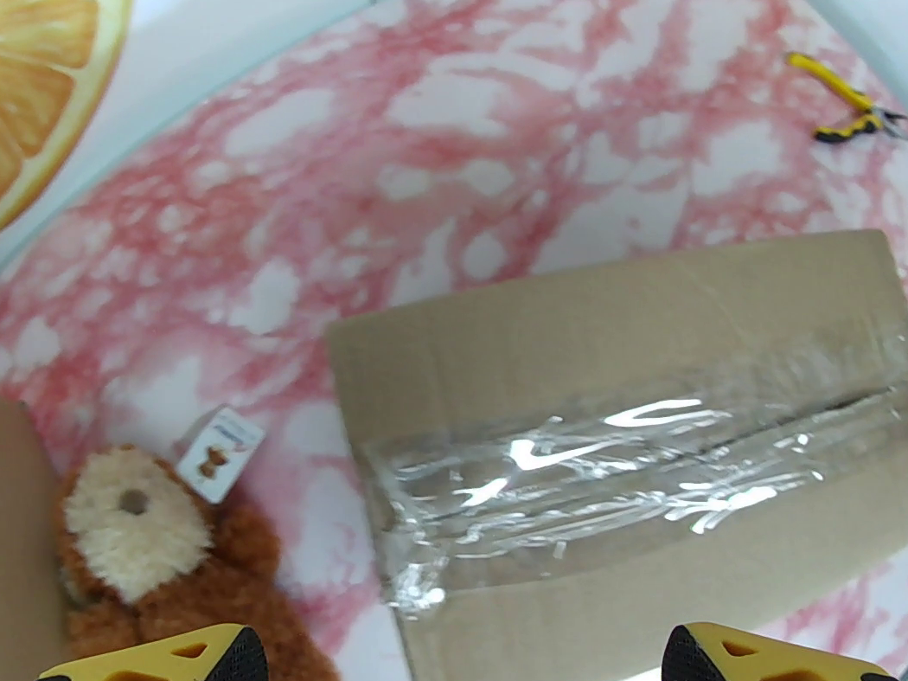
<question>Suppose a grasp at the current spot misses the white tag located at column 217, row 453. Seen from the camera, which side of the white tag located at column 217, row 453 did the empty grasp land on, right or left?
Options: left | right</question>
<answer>right</answer>
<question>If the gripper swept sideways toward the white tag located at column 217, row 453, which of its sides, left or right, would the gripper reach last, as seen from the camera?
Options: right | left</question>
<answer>left</answer>
